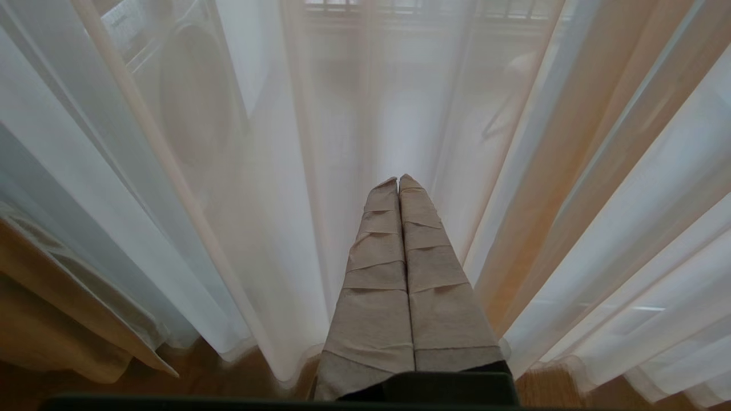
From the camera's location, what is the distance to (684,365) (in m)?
0.96

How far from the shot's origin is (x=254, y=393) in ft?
3.48

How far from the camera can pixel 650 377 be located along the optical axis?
3.382 ft

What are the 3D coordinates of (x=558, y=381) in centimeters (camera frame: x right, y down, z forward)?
(57.3, 52.2, 108.5)

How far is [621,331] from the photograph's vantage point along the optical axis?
0.89m

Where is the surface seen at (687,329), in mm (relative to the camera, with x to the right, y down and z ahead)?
(683, 260, 771)

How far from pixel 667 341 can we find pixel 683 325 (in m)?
0.07

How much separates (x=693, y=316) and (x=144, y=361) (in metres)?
1.40

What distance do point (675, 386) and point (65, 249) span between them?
1.56m

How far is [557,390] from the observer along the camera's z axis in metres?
1.07

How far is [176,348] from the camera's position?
111.6 cm

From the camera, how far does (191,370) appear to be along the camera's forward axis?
1.10m

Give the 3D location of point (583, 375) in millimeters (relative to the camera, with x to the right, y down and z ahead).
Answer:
(624, 486, 1047)

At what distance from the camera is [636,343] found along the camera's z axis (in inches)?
34.75

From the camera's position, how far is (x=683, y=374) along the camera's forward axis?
3.178ft
